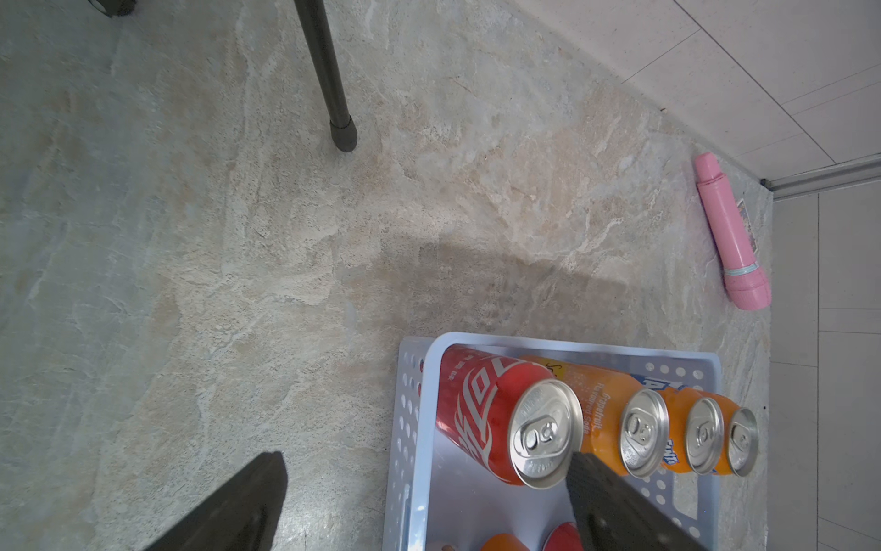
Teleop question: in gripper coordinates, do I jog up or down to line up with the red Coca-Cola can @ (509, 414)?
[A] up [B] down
[B] down
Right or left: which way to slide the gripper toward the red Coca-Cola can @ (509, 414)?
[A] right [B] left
[A] right
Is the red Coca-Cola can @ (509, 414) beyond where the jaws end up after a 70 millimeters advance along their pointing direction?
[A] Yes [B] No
[B] No
